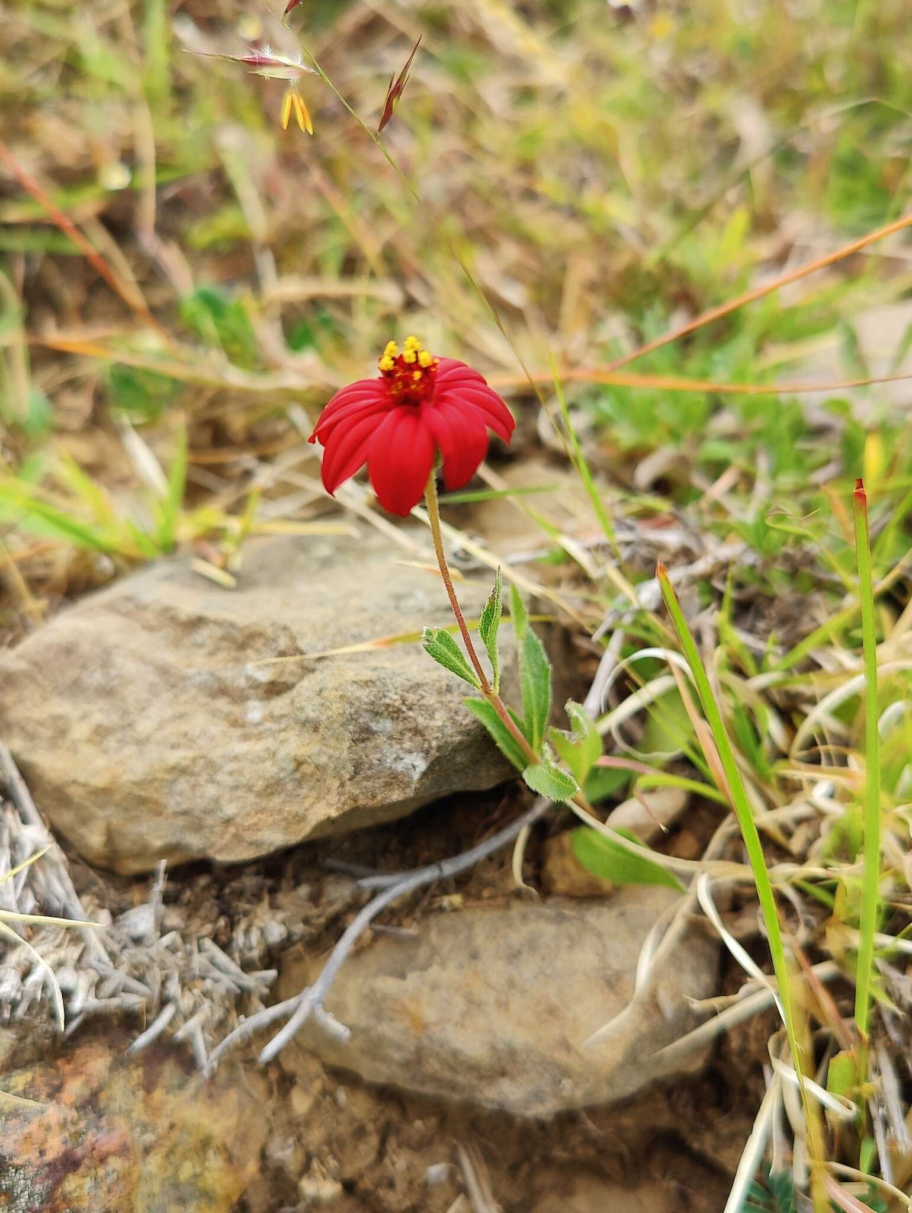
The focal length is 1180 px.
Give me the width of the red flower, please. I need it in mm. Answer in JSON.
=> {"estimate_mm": 26}
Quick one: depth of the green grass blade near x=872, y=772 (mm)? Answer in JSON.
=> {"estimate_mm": 163}
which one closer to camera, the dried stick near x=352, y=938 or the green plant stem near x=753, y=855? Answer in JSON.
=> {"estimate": "green plant stem"}
